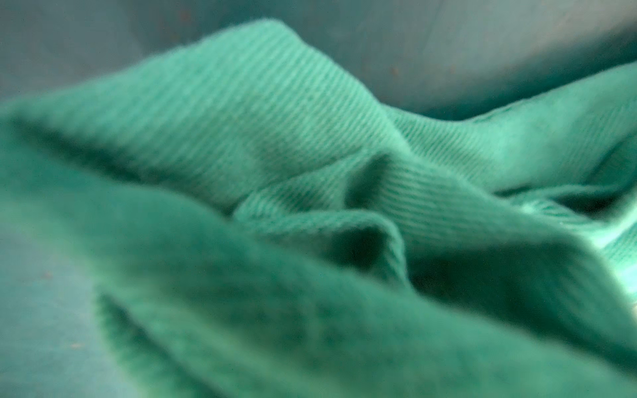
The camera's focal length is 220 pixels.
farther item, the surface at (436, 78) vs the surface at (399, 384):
the surface at (436, 78)
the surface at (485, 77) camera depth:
3 inches
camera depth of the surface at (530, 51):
3 inches
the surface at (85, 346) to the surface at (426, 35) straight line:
6 inches
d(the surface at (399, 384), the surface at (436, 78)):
3 inches
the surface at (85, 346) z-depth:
3 inches
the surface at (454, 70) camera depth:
3 inches
